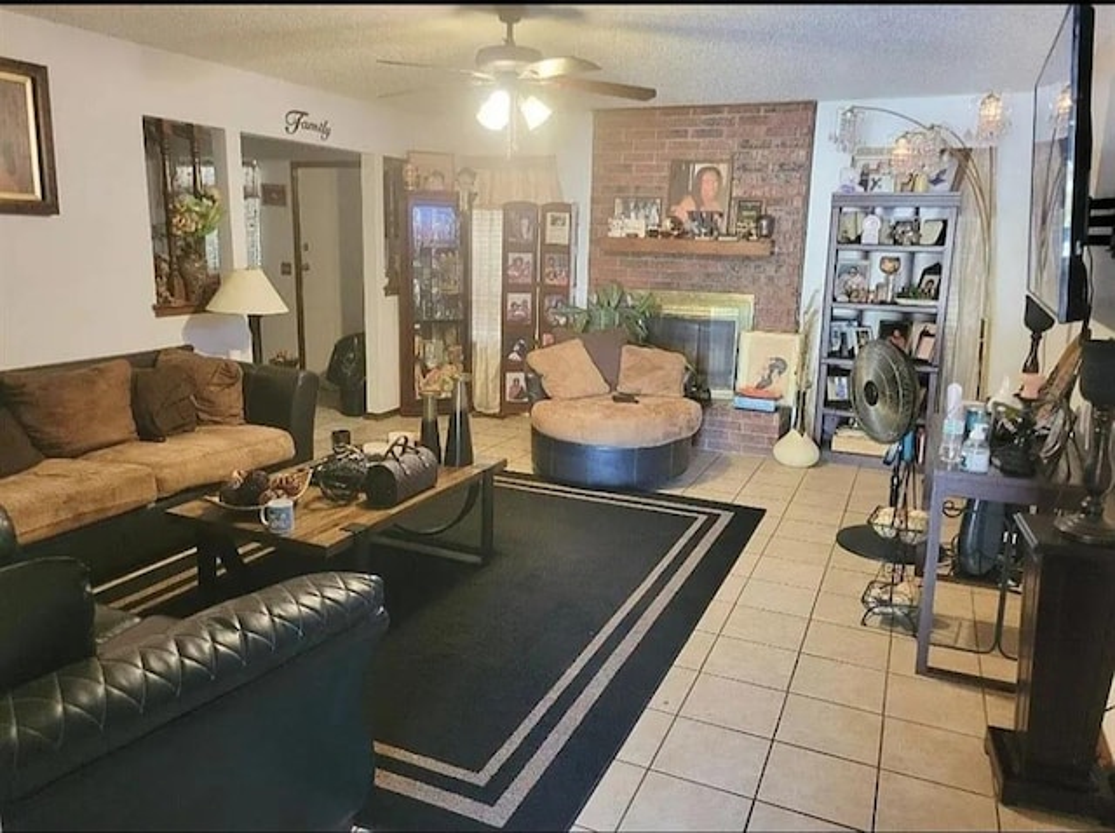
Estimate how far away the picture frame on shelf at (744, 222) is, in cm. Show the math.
Endpoints: (747, 198), (747, 240)
Physical size ≈ 27.9 cm
Size in pixels = 240 - 198 = 42 px
Focal length ≈ 810 px
Distance = focal length · physical size / size in pixels = 810 · 27.9 / 42 = 538.1 cm
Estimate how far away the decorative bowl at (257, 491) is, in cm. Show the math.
Endpoints: (216, 492), (309, 485)
Physical size ≈ 33.2 cm
Size in pixels = √((309 - 216)² + (492 - 485)²) = 93 px
Distance = focal length · physical size / size in pixels = 810 · 33.2 / 93 = 289.2 cm
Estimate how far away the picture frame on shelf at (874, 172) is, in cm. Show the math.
Endpoints: (869, 145), (869, 193)
Physical size ≈ 29.5 cm
Size in pixels = 193 - 145 = 48 px
Distance = focal length · physical size / size in pixels = 810 · 29.5 / 48 = 497.8 cm
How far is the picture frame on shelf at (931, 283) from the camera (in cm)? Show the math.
Endpoints: (937, 262), (932, 299)
Physical size ≈ 23.4 cm
Size in pixels = √((937 - 932)² + (299 - 262)²) = 37 px
Distance = focal length · physical size / size in pixels = 810 · 23.4 / 37 = 512.3 cm
